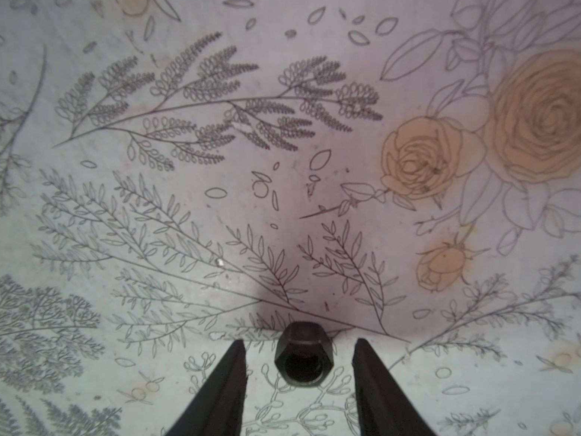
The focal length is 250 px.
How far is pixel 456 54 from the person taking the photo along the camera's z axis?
7.4cm

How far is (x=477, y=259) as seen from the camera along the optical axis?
92 millimetres

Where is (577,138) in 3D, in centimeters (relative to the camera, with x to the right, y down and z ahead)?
(9.4, -2.5, 7.8)

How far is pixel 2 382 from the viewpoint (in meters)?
0.13

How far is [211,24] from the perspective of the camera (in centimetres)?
7.8

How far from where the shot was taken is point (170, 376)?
0.12 meters

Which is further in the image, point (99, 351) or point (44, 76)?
point (99, 351)

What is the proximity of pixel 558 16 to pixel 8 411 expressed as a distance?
27.5 cm

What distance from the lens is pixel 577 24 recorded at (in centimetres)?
7.0

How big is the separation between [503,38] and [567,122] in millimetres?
34

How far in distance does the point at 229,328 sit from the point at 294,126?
0.269 ft

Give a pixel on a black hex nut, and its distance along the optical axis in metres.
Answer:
(303,358), 0.100 metres

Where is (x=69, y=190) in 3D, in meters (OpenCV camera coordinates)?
(-0.083, -0.010, 0.098)

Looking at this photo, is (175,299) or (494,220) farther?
(175,299)

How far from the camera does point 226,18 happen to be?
0.254ft

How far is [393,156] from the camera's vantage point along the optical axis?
8.4 cm

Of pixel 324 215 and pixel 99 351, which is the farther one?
pixel 99 351

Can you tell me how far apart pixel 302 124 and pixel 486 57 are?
0.196ft
